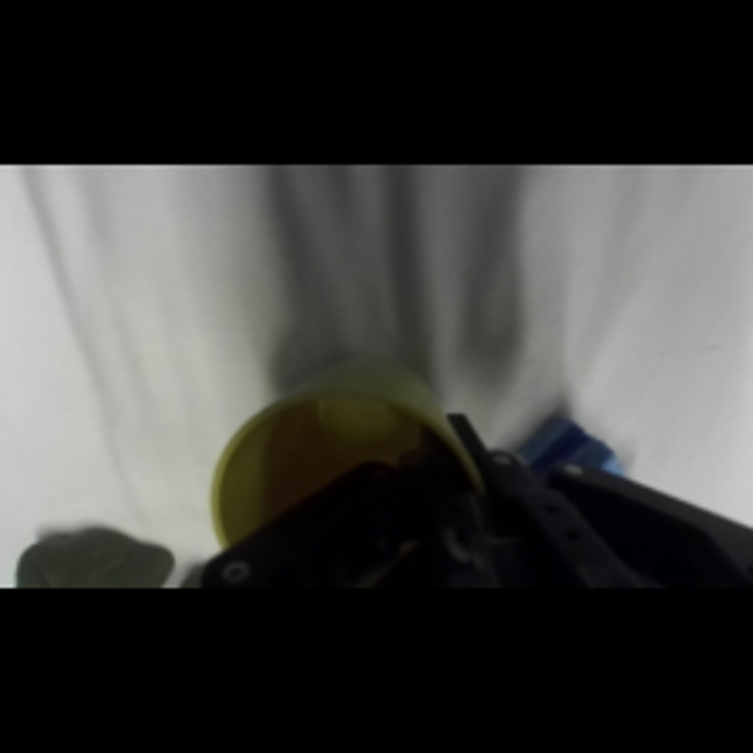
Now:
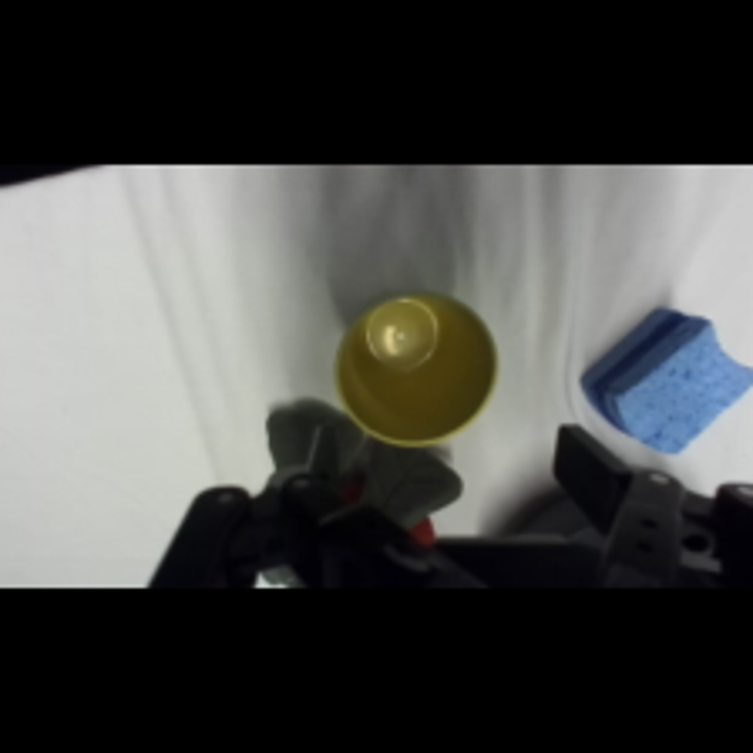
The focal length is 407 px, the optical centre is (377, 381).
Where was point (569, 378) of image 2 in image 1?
hidden
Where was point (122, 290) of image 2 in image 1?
out of view
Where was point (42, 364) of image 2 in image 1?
out of view
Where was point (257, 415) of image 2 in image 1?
[21, 541]
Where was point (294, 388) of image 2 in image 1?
[71, 507]
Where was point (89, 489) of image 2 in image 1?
out of view
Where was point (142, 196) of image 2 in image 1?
out of view
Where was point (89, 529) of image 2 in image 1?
out of view
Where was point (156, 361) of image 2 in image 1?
out of view
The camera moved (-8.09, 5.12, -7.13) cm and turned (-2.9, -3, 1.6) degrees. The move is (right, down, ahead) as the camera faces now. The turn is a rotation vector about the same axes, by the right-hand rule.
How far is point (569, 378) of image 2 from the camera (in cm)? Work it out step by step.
Match in image 1: hidden, so can't triangulate
Depth ~ 28.2 cm
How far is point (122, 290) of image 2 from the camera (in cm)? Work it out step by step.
Match in image 1: out of view, so can't triangulate
Depth ~ 26.0 cm
